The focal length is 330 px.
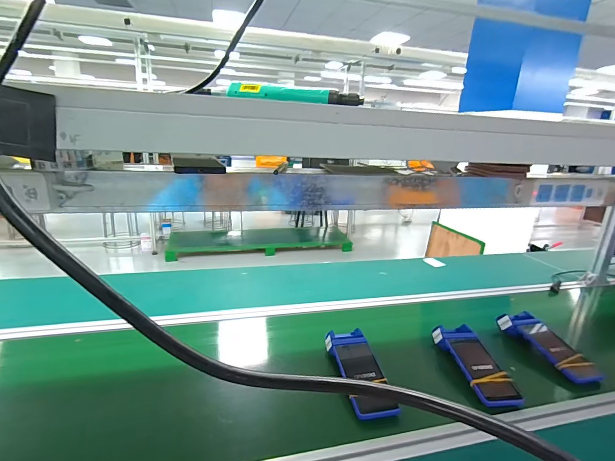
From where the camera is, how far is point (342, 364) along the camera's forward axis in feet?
2.192

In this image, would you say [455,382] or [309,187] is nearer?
[309,187]

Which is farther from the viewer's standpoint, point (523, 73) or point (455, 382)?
point (523, 73)

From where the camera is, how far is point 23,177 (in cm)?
43.9

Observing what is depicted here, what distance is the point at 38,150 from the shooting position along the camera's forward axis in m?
0.322

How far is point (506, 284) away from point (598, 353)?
0.349 meters

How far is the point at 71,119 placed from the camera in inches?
12.55

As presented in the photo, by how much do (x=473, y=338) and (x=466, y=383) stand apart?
12.2 cm

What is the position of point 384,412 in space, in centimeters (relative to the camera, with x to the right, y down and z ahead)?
(13.6, 32.1, 58.3)

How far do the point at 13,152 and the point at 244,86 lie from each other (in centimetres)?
29.9

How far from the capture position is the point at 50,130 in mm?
317

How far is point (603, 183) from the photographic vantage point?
667mm

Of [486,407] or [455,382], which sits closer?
[486,407]

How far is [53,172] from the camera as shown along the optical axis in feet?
1.509

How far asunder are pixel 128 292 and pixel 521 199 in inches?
40.03

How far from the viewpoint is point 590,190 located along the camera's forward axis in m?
0.672

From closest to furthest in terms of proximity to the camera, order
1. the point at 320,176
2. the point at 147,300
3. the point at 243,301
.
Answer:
1. the point at 320,176
2. the point at 147,300
3. the point at 243,301

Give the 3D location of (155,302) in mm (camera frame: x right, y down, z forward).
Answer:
(-463, 220, 1010)

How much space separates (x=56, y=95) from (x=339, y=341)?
2.051 ft

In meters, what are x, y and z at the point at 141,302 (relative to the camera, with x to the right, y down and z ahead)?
(-0.492, 0.213, 0.979)

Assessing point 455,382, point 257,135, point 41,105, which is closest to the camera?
point 41,105

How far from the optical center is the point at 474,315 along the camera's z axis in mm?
1207

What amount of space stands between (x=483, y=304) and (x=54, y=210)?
50.16 inches
